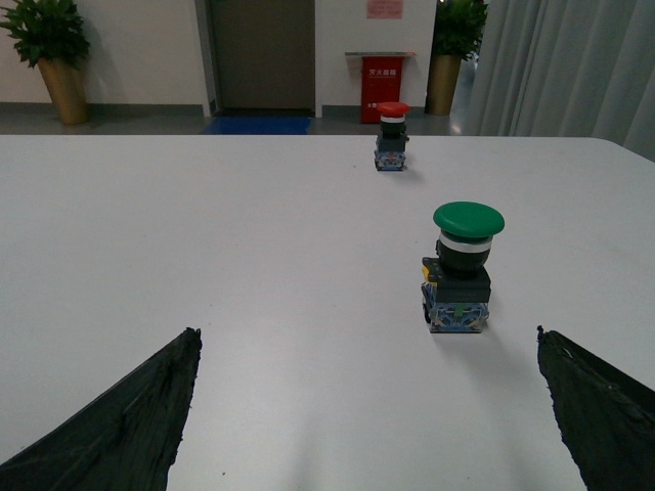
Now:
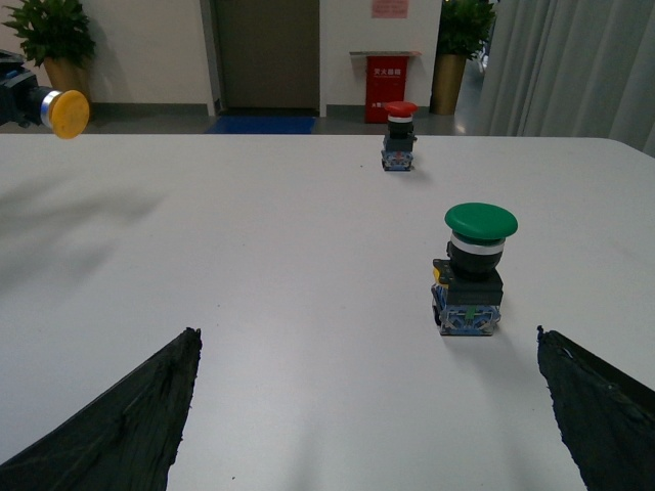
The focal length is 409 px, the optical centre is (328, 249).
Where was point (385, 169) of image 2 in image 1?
[378, 169]
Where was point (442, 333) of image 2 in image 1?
[432, 331]
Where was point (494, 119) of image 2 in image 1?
[485, 119]
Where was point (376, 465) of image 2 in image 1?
[365, 461]
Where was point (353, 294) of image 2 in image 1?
[345, 292]
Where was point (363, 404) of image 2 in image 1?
[353, 401]
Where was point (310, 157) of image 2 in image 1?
[304, 157]
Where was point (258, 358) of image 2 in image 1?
[250, 356]
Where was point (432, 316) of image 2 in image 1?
[422, 314]
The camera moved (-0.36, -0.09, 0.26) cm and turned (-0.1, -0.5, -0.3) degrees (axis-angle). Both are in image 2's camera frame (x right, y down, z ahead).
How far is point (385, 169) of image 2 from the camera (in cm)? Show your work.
Match in image 1: (378, 169)
Lens distortion: small
With the camera's turn undone = (378, 169) rotated by (0.1, 0.5, 0.3) degrees = (382, 168)
Shift in x = 382 - 385 = -3 px, too small to triangulate
Estimated depth ≈ 49.2 cm
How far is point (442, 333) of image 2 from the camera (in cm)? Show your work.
Match in image 1: (432, 331)
Lens distortion: small
With the camera's turn undone = (432, 331) rotated by (0.1, 0.5, 0.3) degrees = (435, 331)
Shift in x = 435 - 442 = -7 px, too small to triangulate
Estimated depth ≈ 24.8 cm
